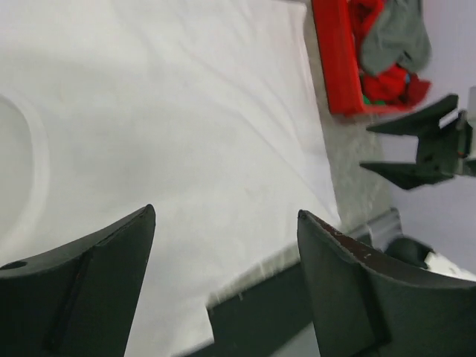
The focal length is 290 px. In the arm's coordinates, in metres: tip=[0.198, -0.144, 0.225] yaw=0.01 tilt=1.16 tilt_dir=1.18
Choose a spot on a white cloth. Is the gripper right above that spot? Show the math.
White cloth: pixel (175, 105)
Going straight down, the gripper lands at: (98, 213)
Error right in the picture ≈ 0.084 m
Error up in the picture ≈ 0.141 m
Picture right, in the arm's axes = (cos(yaw), sin(yaw)) = (cos(0.01), sin(0.01)) = (1.000, 0.010)
Picture up, in the arm's axes = (-sin(yaw), cos(yaw)) = (-0.010, 1.000)
Move = error right * picture right + error up * picture up = 0.084 * (1.000, 0.010) + 0.141 * (-0.010, 1.000) = (0.083, 0.142) m
Goal = tip + move = (0.198, -0.144) + (0.083, 0.142) = (0.281, -0.002) m
Length of the move = sqrt(0.083^2 + 0.142^2) = 0.164 m
Lined up (within 0.02 m)? 0.164 >= 0.02, so no
